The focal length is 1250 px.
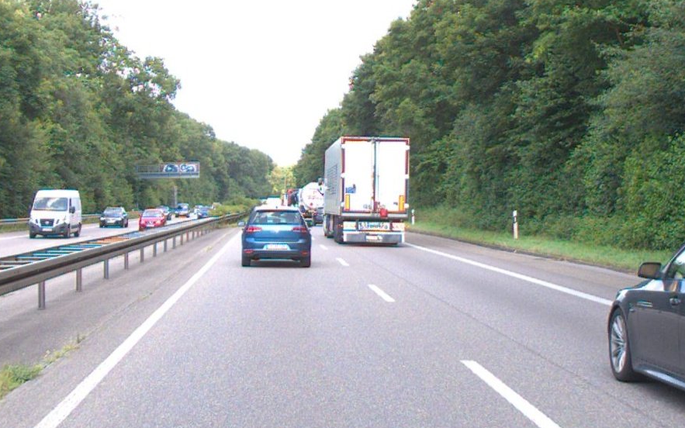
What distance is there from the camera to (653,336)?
34.5 ft

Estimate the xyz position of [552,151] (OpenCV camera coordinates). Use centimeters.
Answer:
(890, -253, 5349)

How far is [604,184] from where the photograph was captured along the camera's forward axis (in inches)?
1719

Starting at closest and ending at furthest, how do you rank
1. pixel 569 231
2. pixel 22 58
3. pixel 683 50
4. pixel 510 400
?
pixel 510 400 < pixel 683 50 < pixel 569 231 < pixel 22 58

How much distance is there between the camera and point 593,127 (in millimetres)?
42554

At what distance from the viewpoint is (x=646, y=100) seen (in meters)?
39.2

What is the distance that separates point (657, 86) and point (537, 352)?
23.2 m

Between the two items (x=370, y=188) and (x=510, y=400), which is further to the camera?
(x=370, y=188)

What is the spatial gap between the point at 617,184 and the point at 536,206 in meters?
12.1

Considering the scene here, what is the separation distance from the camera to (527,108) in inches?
2052

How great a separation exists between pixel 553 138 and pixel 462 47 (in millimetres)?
8759

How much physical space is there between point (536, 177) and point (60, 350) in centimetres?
4399

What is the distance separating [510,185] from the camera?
187 feet

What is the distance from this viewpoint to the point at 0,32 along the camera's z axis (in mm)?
71320

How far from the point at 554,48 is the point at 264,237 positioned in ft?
67.3

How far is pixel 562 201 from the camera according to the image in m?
51.4

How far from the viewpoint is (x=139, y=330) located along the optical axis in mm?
14746

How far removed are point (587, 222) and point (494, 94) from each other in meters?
16.8

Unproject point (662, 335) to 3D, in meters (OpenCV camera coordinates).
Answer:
(2.64, 0.95, 10.45)

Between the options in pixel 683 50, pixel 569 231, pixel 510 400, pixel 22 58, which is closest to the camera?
pixel 510 400

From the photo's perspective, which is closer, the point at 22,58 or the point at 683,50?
the point at 683,50

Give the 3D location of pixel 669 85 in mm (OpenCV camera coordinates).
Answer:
(8951, -3354, 34610)
